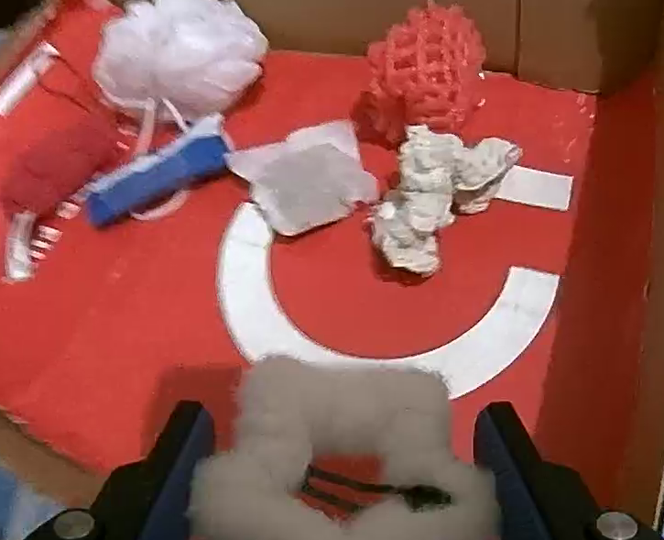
- estimated depth of the spot at column 475, row 298: 0.208 m
- distance camera to the spot at column 641, row 31: 0.220 m
- real distance the spot at column 234, row 359 to the spot at column 541, row 523: 0.149 m
